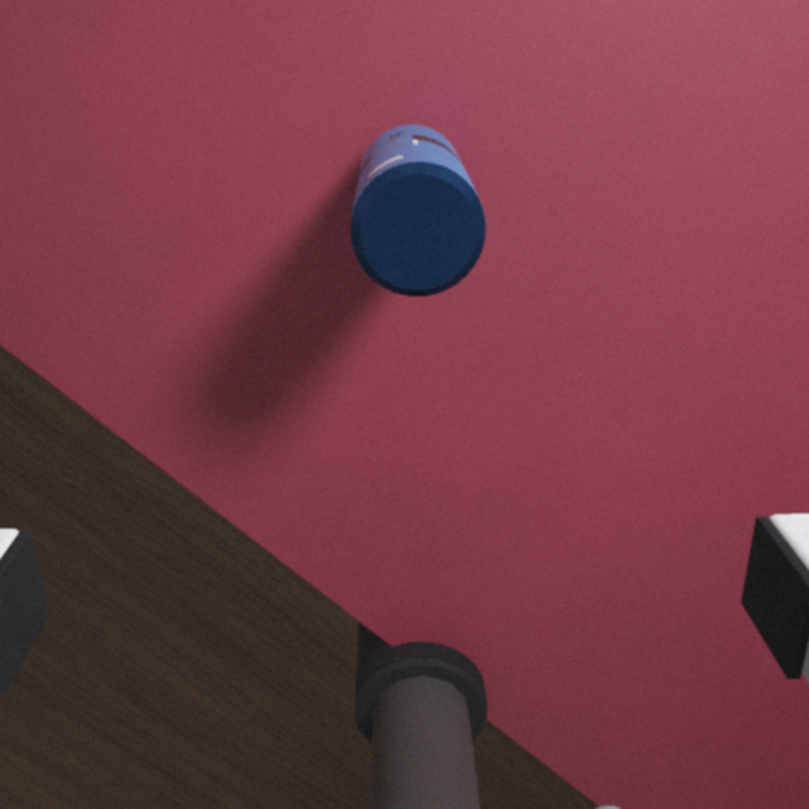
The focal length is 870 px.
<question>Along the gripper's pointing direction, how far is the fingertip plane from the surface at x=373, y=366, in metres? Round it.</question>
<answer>The surface at x=373, y=366 lies ahead of the gripper tips, along the gripper axis, by 0.36 metres.</answer>
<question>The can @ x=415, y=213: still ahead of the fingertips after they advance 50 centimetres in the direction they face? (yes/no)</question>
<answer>no</answer>
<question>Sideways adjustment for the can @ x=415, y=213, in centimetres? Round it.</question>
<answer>The sideways correction needed to align the end effector with the can @ x=415, y=213 is 1 centimetre to the right.</answer>
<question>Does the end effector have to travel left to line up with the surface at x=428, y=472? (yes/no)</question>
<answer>no</answer>
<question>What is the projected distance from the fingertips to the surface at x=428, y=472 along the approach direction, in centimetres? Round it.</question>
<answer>Depth-wise, along the approach, the surface at x=428, y=472 lies in front of the fingers by 36 centimetres.</answer>
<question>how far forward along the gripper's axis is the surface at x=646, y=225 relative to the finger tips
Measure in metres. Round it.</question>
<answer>In the pointing direction, the distance still to close between the jaws and the surface at x=646, y=225 is 0.36 metres.</answer>
